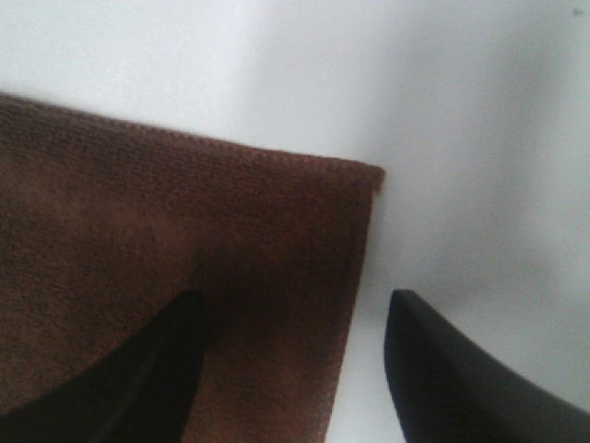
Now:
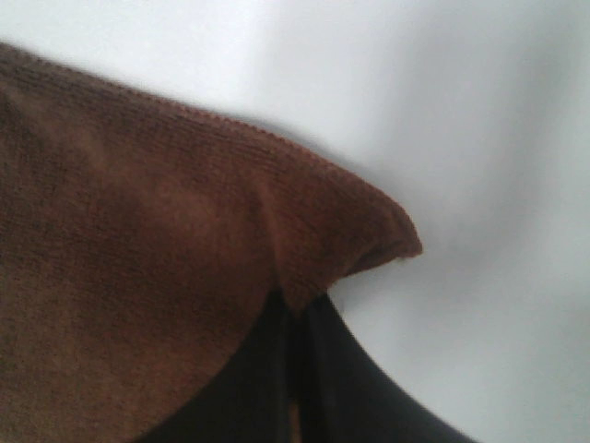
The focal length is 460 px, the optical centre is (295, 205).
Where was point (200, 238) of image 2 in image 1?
[176, 240]
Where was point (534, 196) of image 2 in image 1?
[526, 191]
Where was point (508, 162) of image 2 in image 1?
[498, 156]
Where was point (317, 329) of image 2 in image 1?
on the gripper
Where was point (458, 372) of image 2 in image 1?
hidden
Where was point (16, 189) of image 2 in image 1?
out of view
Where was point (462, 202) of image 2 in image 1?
[451, 199]
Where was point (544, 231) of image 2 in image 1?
[537, 227]
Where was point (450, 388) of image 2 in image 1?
hidden
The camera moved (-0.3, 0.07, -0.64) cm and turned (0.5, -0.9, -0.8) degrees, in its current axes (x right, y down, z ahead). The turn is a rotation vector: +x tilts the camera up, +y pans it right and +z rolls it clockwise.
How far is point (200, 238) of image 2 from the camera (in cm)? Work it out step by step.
Match in image 1: (176, 240)
Lens distortion: small
Corrected for the turn = (176, 240) rotated by (-0.5, 0.9, 0.8) degrees = (183, 242)
Shift in x = 183 - 200 = -17 px
Pixels from centre = 183 - 295 = -112 px
Depth = (focal length * move right - pixels from centre * move ahead) / shift = (460 * (-0.3) - (-112) * (-0.64)) / (-17) = (-138 - 71.68) / (-17) = -209.68 / (-17) = 12.3 cm
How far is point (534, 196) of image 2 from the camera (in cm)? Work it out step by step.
Match in image 1: (526, 191)
Lens distortion: small
Corrected for the turn = (526, 191) rotated by (-0.5, 0.9, 0.8) degrees = (535, 198)
Shift in y = 198 - 196 = 2 px, too small to triangulate
Estimated depth ~ 12.2 cm
